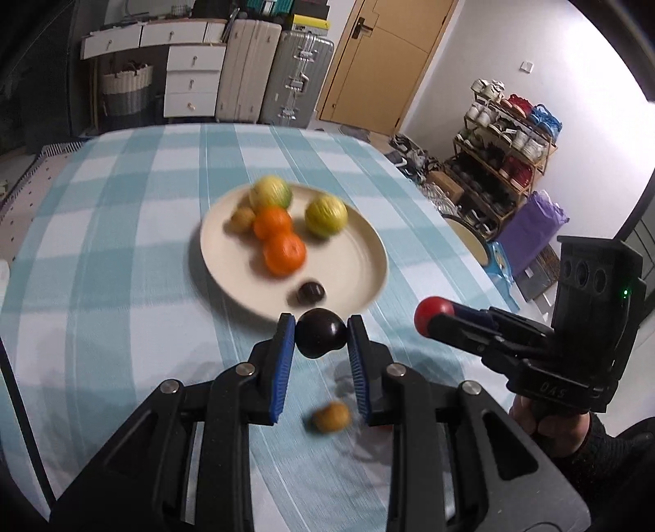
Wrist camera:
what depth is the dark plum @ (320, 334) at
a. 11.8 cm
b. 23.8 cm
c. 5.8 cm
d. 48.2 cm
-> a.
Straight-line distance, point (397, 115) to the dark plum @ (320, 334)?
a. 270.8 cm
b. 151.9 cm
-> a.
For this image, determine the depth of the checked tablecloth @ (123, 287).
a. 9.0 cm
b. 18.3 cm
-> b.
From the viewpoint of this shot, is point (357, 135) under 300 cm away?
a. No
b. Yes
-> b.
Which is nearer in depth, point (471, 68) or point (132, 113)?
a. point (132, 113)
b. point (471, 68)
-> a.
